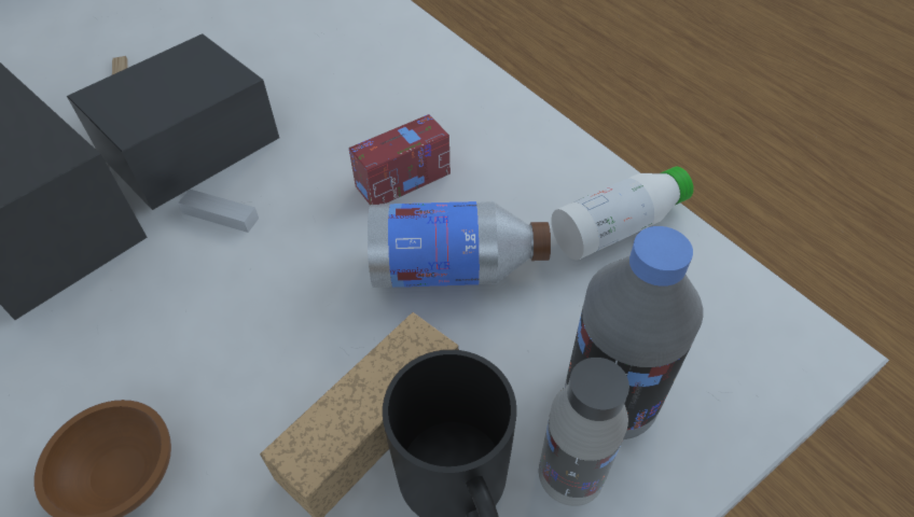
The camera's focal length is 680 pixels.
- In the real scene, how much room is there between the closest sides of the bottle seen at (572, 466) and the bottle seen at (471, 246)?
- 12.3 cm
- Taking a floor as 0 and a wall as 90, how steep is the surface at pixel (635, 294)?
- 58 deg
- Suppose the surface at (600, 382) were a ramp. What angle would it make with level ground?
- 0 deg
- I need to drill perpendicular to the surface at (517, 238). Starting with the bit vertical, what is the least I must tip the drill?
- 47 deg
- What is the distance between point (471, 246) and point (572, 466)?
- 17.5 cm
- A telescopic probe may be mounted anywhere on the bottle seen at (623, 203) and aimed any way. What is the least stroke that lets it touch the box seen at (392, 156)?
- 11.1 cm
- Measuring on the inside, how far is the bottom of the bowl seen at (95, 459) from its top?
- 2.3 cm
